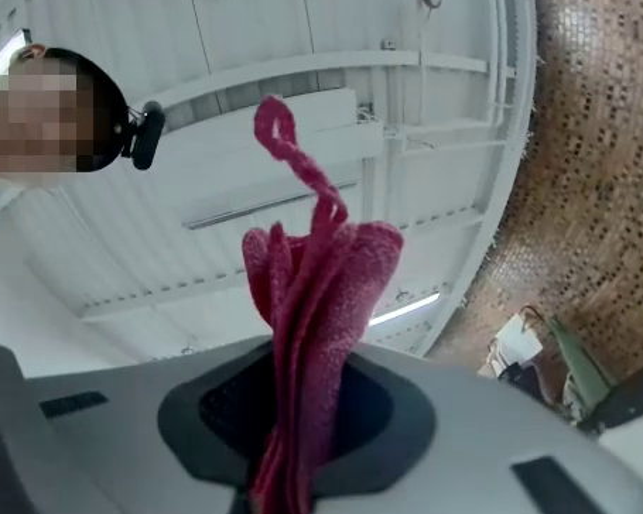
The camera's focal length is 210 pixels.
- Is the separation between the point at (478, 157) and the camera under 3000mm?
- yep
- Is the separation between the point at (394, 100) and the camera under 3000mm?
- yep
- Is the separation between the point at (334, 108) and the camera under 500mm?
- nope
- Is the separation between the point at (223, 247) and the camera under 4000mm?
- yep
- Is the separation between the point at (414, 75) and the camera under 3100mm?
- yep
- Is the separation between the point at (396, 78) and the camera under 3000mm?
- yep
